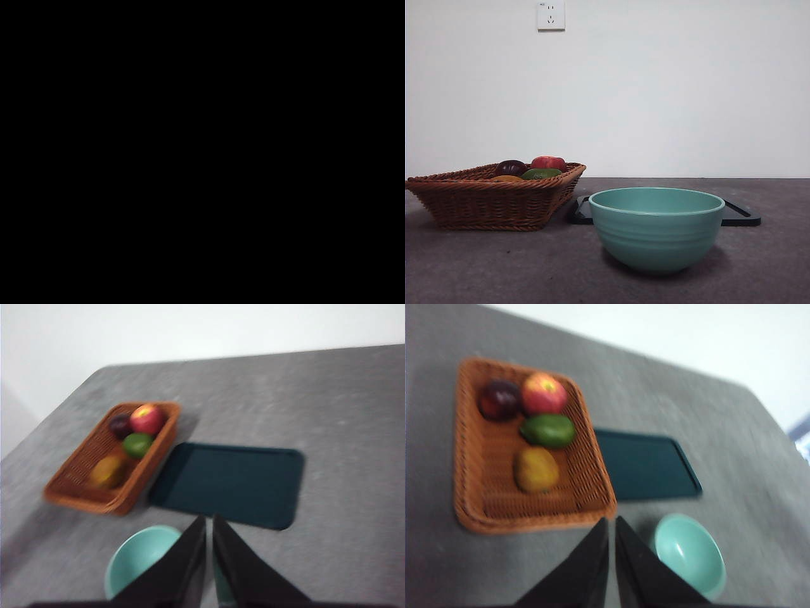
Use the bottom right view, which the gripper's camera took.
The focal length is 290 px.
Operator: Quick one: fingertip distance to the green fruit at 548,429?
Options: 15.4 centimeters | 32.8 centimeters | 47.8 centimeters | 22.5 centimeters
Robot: 32.8 centimeters
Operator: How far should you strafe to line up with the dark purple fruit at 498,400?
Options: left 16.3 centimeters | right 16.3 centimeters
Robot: left 16.3 centimeters
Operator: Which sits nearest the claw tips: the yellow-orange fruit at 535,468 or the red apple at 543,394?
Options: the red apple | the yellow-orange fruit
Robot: the yellow-orange fruit
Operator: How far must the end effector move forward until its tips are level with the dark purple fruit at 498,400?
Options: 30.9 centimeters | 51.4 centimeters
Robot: 30.9 centimeters
